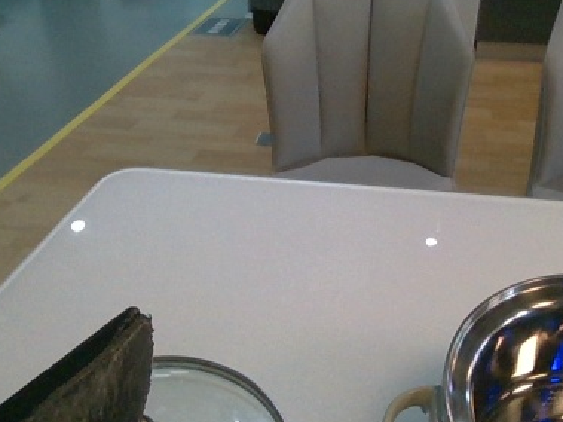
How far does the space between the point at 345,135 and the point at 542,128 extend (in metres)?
0.491

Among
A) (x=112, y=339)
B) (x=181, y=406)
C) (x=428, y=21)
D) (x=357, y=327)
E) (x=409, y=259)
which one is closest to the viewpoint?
(x=112, y=339)

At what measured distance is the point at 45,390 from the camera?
3.14 inches

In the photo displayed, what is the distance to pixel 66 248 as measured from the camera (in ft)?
2.438

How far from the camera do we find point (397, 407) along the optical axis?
0.364m

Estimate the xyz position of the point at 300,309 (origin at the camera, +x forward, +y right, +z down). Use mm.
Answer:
(629, 21, 104)

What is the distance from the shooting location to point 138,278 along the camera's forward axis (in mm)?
689

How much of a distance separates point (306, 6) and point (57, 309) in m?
0.963

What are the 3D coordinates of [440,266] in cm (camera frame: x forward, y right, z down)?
(67.8, 18.5, 6.5)

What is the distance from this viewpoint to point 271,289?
66.1 centimetres

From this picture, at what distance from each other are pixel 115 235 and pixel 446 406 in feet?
1.725

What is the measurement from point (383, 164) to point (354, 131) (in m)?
0.116

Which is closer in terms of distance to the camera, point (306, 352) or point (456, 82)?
point (306, 352)

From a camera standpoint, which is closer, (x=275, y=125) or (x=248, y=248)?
(x=248, y=248)

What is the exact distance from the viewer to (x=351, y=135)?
5.071 feet

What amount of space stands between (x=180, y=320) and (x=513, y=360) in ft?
1.135

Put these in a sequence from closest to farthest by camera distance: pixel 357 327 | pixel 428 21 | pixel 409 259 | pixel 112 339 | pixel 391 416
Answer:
pixel 112 339
pixel 391 416
pixel 357 327
pixel 409 259
pixel 428 21

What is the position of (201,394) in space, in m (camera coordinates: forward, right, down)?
(0.523, -0.068, 0.159)

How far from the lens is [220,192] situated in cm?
83.7

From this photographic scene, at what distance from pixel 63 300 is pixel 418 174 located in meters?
1.004

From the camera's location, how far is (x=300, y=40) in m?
1.393

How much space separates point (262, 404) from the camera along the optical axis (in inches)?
19.93
